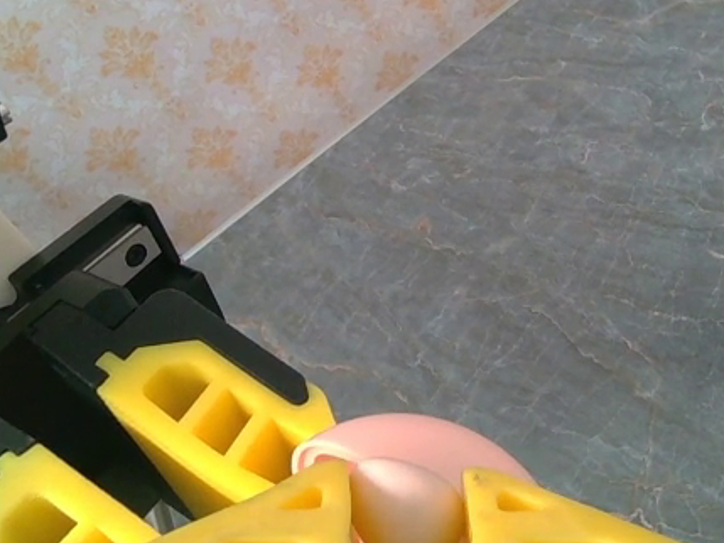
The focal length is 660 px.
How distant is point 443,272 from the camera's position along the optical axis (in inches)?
19.19

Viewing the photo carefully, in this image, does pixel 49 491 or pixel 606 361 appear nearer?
pixel 49 491

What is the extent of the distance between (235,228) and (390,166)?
0.553 ft

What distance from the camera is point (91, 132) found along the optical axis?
63.9cm

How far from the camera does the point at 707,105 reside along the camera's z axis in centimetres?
46.0

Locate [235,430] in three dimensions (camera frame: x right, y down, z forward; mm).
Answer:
(-24, 31, 131)

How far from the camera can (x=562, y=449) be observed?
366 millimetres

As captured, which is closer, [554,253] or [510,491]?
[510,491]

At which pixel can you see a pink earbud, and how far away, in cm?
(405,520), 8.5 cm

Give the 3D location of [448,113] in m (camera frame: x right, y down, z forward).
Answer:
(0.080, -0.146, 0.601)

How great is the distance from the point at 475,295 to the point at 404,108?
25.3 centimetres

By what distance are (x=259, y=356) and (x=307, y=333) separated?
388 mm

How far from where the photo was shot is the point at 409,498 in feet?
0.28

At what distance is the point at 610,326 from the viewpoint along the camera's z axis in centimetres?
39.6

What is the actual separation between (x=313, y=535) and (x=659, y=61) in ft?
1.77

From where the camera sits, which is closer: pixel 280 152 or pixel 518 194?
pixel 518 194

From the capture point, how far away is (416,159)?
0.58 m

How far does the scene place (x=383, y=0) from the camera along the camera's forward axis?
2.260 feet
